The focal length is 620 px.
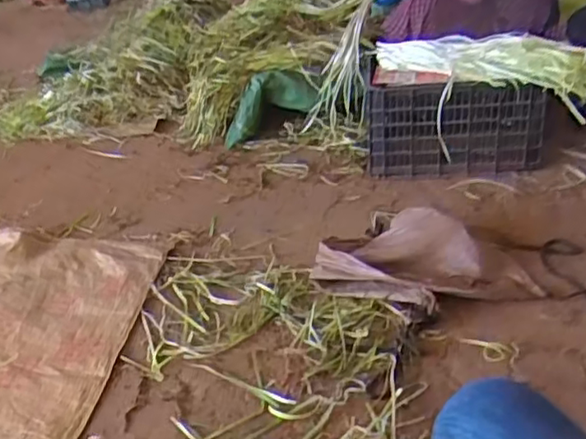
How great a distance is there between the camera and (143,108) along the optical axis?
235.7 cm

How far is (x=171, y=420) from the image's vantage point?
41.51 inches

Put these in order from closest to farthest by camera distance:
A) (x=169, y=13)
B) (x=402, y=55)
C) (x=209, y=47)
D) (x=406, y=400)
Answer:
1. (x=406, y=400)
2. (x=402, y=55)
3. (x=209, y=47)
4. (x=169, y=13)

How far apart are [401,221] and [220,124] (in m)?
0.820

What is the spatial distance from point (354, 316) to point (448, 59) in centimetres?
84.1

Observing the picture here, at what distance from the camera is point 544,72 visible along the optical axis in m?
1.609

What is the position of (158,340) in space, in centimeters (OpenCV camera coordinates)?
(-27.8, 25.1, 126.0)

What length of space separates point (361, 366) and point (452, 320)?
213 millimetres

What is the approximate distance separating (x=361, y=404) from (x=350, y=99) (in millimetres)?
1361

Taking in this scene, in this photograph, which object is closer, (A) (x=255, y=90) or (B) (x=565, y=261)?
(B) (x=565, y=261)

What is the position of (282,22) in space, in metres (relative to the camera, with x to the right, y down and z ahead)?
(-0.036, -0.681, 2.136)

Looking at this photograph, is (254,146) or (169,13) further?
(169,13)

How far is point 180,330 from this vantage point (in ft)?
4.195

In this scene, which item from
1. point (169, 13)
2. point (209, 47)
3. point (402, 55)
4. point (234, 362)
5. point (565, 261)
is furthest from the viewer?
point (169, 13)

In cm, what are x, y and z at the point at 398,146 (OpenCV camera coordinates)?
(30.4, -21.0, 180.4)

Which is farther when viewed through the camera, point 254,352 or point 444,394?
point 254,352

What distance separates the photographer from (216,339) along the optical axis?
123.2 cm

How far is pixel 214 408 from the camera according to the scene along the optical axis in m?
1.088

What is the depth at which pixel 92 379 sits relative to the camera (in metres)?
1.152

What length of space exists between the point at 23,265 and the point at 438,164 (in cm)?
115.1

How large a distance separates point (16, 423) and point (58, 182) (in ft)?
3.347

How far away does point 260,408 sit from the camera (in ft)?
3.532

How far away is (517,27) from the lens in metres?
2.005
